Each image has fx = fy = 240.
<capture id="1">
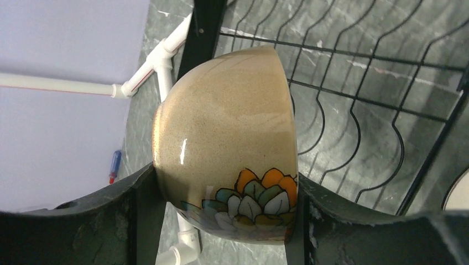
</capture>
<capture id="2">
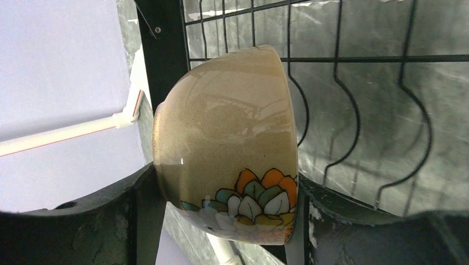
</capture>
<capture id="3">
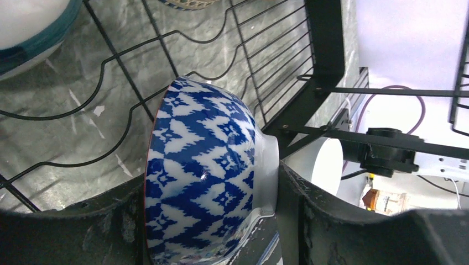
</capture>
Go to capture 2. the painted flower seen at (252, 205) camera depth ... 9 centimeters.
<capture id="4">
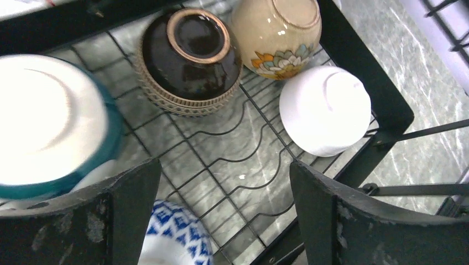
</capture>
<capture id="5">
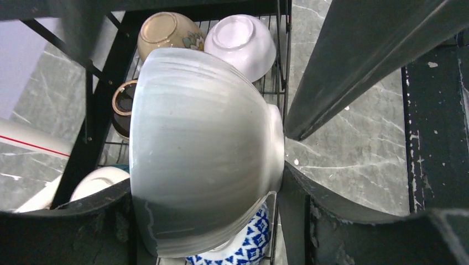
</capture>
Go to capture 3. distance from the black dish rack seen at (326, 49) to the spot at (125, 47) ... 29 centimeters.
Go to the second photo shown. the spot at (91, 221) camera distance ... 6 centimeters.
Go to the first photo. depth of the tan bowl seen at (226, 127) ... 9 centimeters.
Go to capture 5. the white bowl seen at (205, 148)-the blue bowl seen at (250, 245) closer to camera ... The white bowl.
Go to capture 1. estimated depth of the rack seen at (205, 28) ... 32 centimeters.
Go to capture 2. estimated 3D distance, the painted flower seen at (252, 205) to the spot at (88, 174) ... 57 centimeters.
